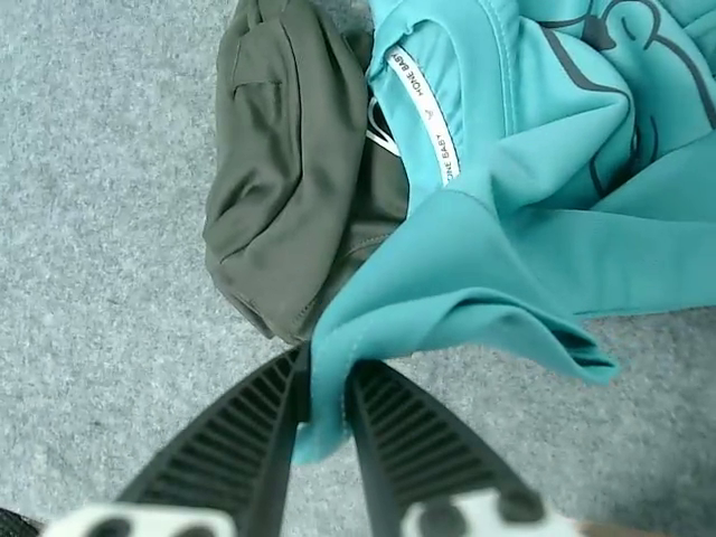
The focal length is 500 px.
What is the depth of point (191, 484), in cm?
8.3
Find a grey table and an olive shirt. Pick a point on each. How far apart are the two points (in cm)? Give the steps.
Grey table: at (101, 280), depth ≈ 33.8 cm
Olive shirt: at (291, 180), depth ≈ 25.4 cm
Gap across the image ≈ 14.7 cm
Depth gap = 33.8 - 25.4 = 8.4 cm
Total distance = sqrt(gap across the image^2 + depth gap^2) = sqrt(14.7^2 + 8.4^2) = 16.9 cm
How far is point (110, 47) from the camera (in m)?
0.340
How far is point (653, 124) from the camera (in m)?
0.224
